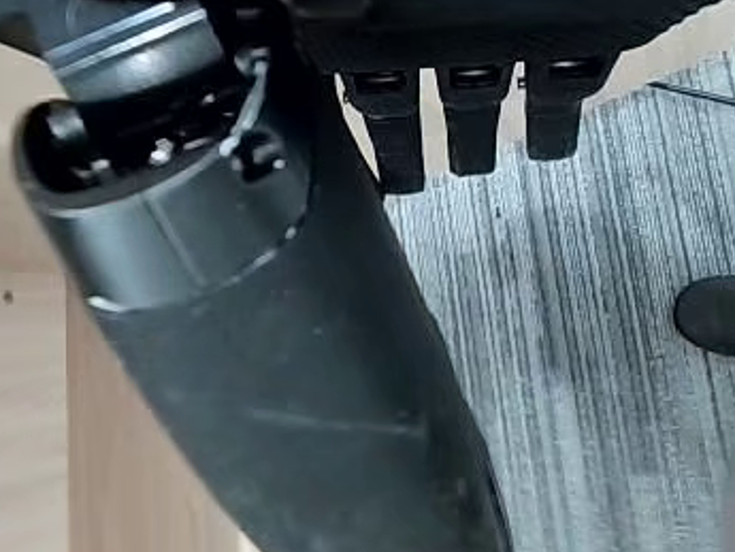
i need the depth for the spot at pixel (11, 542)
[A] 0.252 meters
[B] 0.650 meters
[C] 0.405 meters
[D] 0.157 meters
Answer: B
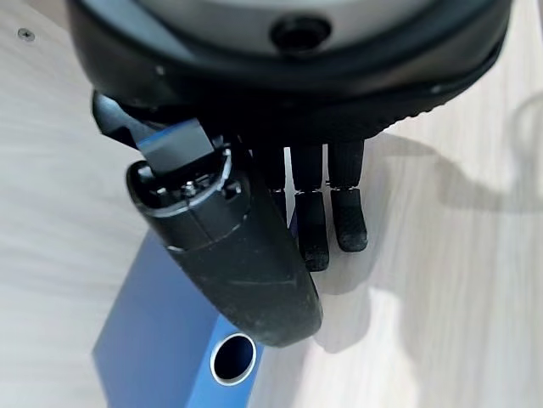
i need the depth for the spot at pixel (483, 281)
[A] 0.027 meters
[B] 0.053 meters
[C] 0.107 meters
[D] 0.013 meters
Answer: C
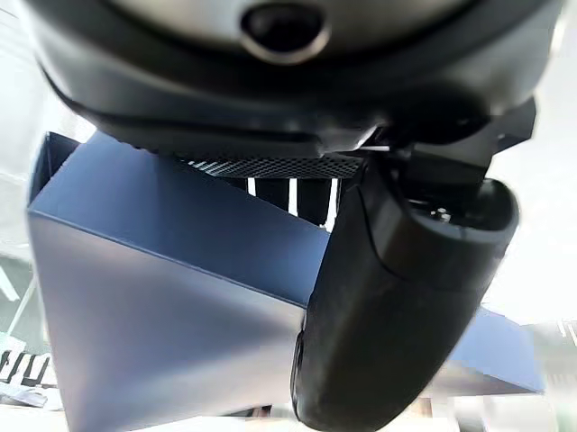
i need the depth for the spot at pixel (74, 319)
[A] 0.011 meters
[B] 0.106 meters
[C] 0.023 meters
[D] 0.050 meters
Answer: B
